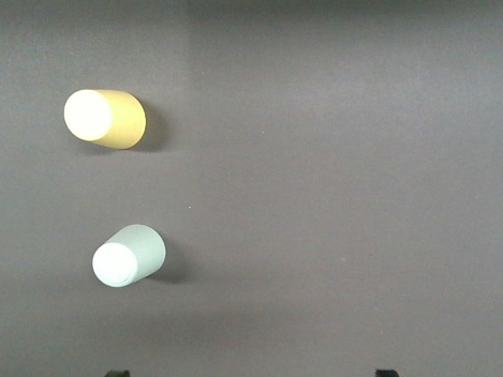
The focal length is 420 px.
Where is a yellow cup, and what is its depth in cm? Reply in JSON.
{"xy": [103, 117], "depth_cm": 47.0}
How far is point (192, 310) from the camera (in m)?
0.602
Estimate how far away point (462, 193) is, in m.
0.549
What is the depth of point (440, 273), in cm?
57.4
